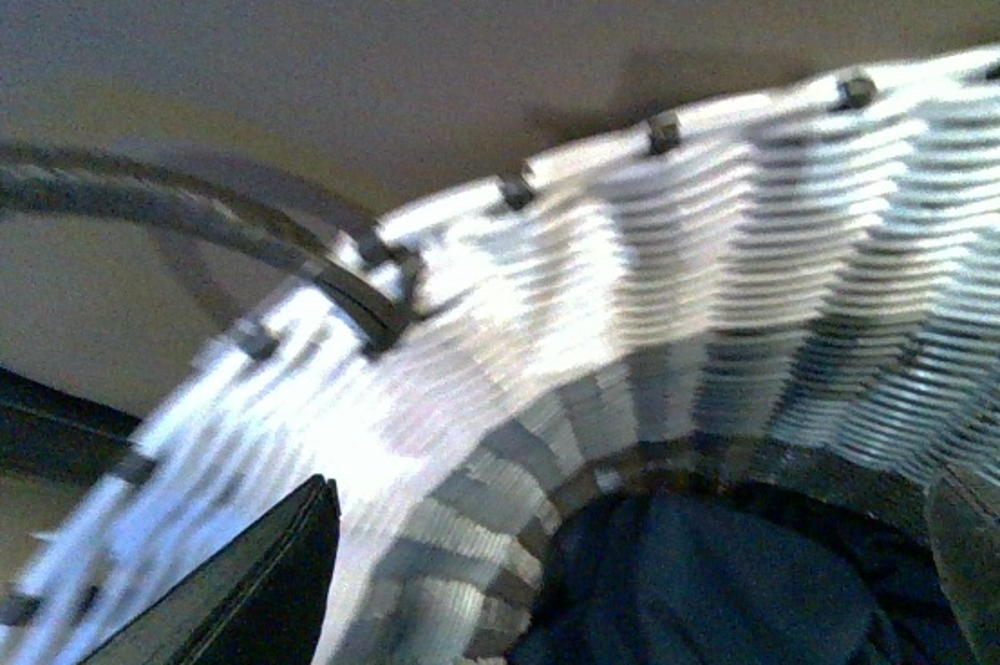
1. right or left: where does the white woven basket located at (832,295) have to go to get to the dark handle located at (33,181)?
Left.
2. does moving the dark handle located at (33,181) to the white woven basket located at (832,295) mean bringing it closer to the camera or farther from the camera?
Farther.
3. Using the white woven basket located at (832,295) as the anchor, which vertical direction in the image is the dark handle located at (33,181)? Answer up or down.
Up.
